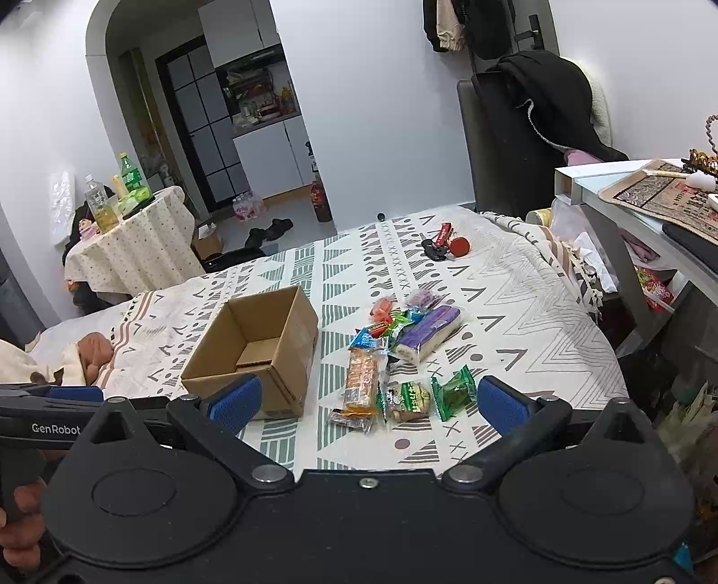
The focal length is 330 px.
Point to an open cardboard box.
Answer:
(256, 351)

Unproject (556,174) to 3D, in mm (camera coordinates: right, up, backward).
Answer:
(236, 153, -351)

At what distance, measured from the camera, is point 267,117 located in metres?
2.530

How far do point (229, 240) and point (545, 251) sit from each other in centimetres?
237.2

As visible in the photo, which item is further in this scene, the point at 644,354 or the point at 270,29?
the point at 270,29

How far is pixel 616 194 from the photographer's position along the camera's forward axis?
26.4 centimetres

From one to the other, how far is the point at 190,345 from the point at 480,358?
57.0 centimetres

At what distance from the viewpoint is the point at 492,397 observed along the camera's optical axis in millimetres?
113

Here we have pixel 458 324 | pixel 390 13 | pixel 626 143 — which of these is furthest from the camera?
pixel 390 13

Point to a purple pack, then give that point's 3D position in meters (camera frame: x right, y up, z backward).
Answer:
(431, 333), at (0.089, -0.050, -0.463)

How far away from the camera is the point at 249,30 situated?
6.690 feet

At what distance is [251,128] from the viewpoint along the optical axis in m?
2.487

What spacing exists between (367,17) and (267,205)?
6.435 feet

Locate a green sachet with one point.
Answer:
(456,393)

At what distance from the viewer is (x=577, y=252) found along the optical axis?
21.30 inches

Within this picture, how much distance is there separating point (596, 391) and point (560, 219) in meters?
0.392

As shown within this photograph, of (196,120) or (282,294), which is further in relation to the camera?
(196,120)

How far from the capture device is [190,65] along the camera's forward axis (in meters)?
2.397

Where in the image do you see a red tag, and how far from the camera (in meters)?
(445, 233), 0.714 meters

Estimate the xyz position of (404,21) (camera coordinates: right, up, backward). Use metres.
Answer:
(0.173, 1.324, -1.201)

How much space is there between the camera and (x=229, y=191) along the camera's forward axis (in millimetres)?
3222

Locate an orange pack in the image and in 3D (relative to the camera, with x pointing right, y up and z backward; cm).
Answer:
(361, 380), at (-0.7, -10.1, -40.1)
